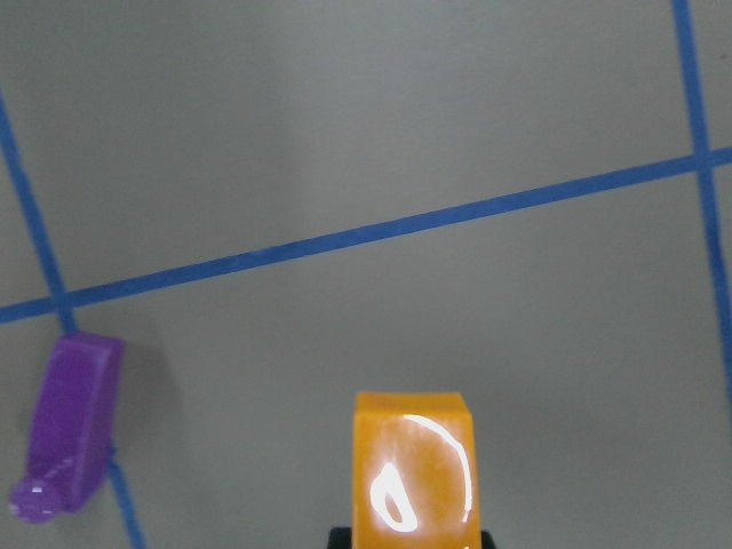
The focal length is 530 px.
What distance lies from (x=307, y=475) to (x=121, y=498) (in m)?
0.119

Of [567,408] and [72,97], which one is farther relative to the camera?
[567,408]

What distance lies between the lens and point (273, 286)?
32.1cm

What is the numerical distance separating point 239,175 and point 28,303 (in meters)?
0.152

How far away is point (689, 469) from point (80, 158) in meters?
0.425

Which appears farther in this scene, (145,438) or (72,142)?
(145,438)

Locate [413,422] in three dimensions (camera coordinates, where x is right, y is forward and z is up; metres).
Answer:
(0.012, 0.134, -0.038)

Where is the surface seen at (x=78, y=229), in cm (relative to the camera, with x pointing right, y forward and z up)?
(-17.3, 31.6, 2.6)

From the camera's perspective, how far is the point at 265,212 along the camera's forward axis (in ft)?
1.036

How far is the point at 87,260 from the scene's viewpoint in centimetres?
31.8

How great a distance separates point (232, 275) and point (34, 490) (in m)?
0.157

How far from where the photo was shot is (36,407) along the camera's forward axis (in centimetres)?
29.7

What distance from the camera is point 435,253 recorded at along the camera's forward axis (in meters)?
0.320

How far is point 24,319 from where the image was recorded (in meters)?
0.322

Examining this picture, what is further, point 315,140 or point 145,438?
point 145,438

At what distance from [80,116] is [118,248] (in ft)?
0.261

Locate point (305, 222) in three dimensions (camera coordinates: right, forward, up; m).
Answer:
(-0.037, 0.317, 0.030)

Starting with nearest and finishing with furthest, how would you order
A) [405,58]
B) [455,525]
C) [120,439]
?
[455,525] → [405,58] → [120,439]

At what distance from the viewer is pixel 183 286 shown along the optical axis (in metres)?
0.321

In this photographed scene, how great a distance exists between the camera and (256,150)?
311mm

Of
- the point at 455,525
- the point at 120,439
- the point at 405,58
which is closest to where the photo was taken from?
the point at 455,525

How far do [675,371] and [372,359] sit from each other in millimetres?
191

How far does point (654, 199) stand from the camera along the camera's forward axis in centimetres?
31.9
